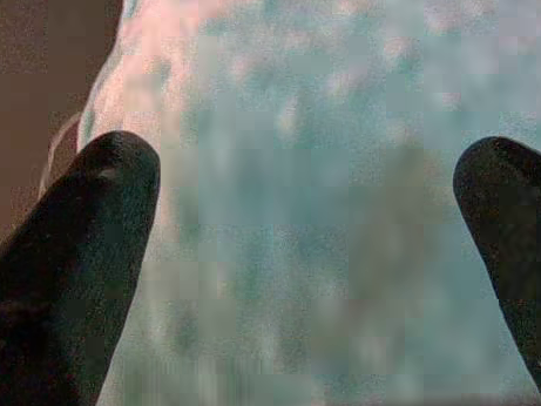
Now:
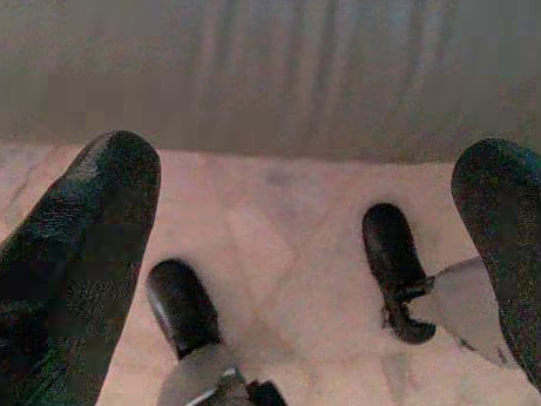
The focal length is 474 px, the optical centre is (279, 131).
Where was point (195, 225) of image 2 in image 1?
out of view
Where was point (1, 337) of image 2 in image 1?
on the gripper
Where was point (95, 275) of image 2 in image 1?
on the gripper
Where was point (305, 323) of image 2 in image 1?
out of view
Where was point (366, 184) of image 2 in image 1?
out of view
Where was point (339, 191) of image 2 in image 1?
out of view
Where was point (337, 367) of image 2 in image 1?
out of view
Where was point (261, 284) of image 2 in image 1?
out of view
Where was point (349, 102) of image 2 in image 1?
out of view
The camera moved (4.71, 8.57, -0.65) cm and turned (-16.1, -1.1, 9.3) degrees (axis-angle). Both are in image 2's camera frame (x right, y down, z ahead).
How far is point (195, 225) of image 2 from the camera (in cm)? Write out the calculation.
In image 1: out of view, so can't triangulate
Depth: about 64.6 cm
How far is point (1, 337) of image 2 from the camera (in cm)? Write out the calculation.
In image 1: it moves with the camera, so can't triangulate
Depth: about 5.3 cm
